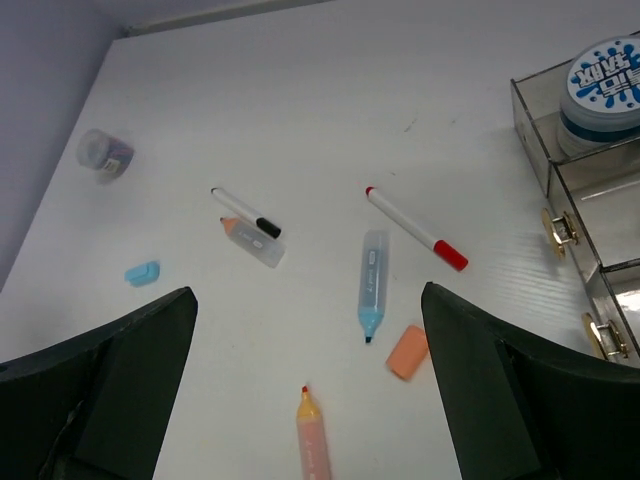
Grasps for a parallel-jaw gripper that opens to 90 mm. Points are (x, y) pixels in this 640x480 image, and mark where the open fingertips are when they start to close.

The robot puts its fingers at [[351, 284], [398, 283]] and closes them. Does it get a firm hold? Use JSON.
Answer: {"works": true}

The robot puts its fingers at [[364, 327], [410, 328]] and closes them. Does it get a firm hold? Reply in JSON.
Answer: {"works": false, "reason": "slips"}

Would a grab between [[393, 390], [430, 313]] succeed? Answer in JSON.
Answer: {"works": true}

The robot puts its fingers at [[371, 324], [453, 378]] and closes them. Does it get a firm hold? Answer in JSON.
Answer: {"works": false, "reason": "blocked"}

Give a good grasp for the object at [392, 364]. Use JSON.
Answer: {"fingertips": [[390, 336], [436, 368]]}

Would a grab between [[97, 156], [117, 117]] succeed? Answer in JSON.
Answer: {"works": false, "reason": "finger_hits_object"}

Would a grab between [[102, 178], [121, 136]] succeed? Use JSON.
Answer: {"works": true}

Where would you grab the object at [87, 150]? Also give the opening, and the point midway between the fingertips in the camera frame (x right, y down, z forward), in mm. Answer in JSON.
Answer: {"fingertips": [[92, 178], [118, 133]], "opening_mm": 80, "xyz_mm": [-332, -134, 601]}

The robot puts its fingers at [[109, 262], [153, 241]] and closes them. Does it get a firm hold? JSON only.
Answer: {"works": false, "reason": "misses"}

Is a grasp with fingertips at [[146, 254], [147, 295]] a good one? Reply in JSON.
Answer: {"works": true}

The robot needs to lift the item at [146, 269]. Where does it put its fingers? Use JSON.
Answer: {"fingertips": [[144, 290], [145, 260]]}

